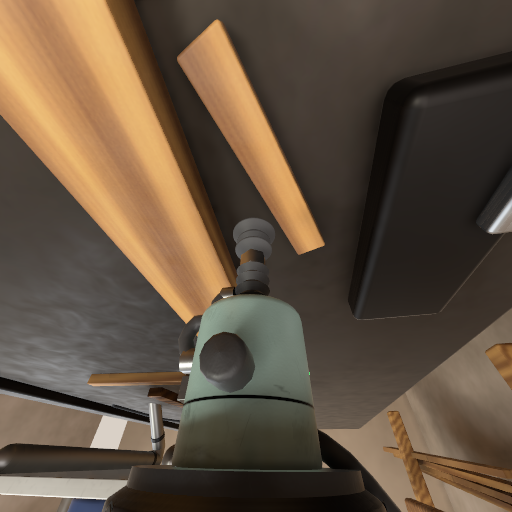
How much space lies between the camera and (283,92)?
0.140 metres

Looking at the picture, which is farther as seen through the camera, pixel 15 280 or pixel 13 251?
pixel 15 280

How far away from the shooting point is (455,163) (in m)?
0.133

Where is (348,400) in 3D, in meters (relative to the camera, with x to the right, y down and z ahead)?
(0.373, 0.582, 0.846)

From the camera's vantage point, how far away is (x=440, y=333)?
399 mm

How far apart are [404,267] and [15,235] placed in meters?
0.415

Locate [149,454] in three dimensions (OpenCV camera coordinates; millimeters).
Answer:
(-437, 815, 862)

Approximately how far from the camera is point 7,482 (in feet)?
1.373

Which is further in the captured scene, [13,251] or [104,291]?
[104,291]

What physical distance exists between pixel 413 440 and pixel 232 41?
3217 mm

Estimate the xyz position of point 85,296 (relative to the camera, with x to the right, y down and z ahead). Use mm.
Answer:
(-260, 62, 321)

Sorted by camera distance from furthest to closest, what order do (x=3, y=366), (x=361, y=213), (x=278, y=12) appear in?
(x=3, y=366), (x=361, y=213), (x=278, y=12)

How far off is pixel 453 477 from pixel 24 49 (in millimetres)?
2334

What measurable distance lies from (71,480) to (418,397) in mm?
2786

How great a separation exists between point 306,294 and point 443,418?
2.435 m

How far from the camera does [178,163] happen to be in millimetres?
142

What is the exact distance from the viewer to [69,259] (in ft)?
0.857

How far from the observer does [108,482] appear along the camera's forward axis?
386mm

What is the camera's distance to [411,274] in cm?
21.3

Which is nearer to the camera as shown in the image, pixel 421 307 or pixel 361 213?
pixel 361 213

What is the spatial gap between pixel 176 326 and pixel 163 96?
1.174ft

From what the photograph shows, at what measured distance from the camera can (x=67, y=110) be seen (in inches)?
4.70

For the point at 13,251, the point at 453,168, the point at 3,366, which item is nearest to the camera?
the point at 453,168
